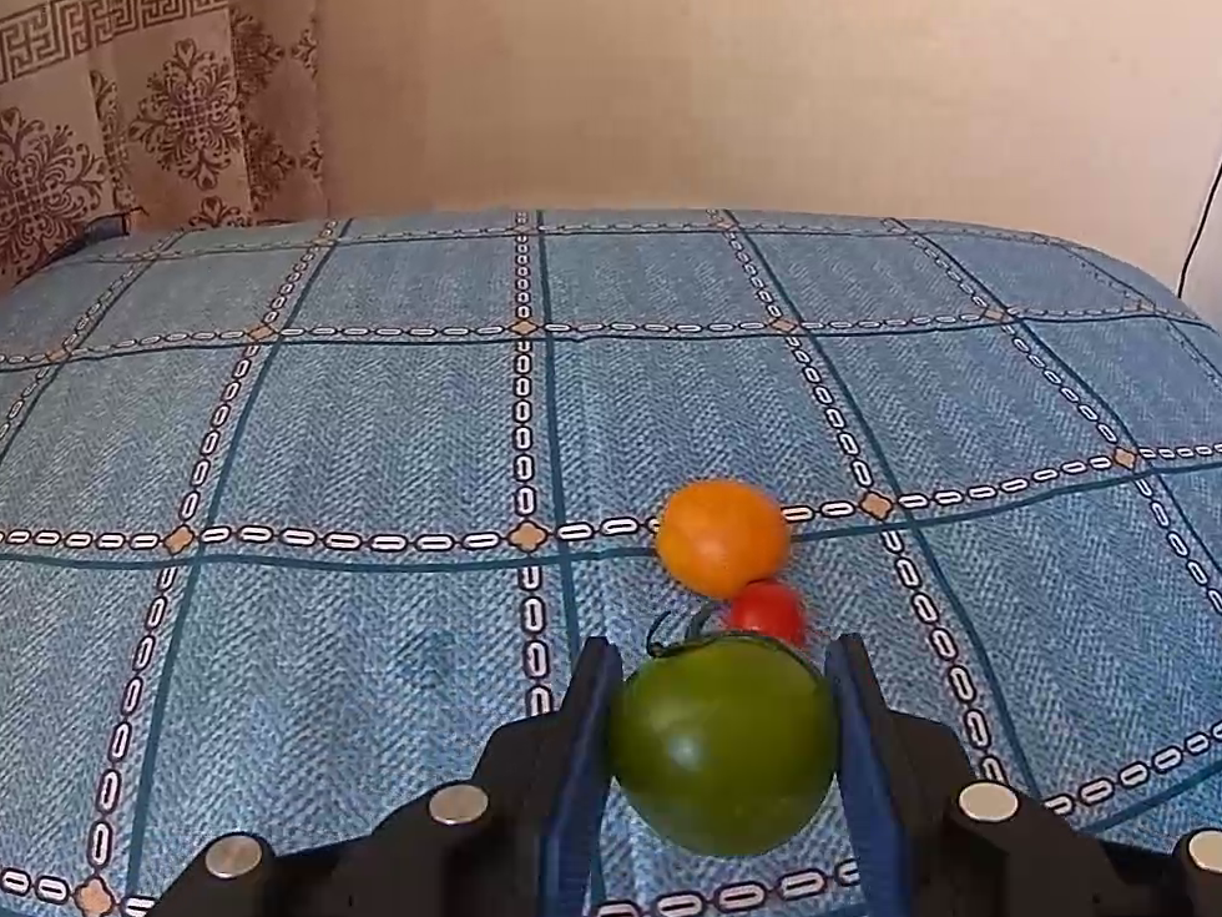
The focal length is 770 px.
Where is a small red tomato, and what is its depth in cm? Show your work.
Position in the image: (766, 610)
Edges: (732, 599), (805, 618)
Size in pixels = sqrt((805 - 732)^2 + (618 - 599)^2) = 75 px
True size: about 2.2 cm
Depth = focal length * true size / size in pixels = 770 * 2.2 / 75 = 22.6 cm
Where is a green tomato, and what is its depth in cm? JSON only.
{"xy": [720, 750], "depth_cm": 10.1}
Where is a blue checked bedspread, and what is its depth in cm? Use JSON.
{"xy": [293, 513], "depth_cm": 23.6}
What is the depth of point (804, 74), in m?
0.995
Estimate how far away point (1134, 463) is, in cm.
31.2
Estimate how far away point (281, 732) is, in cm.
17.6
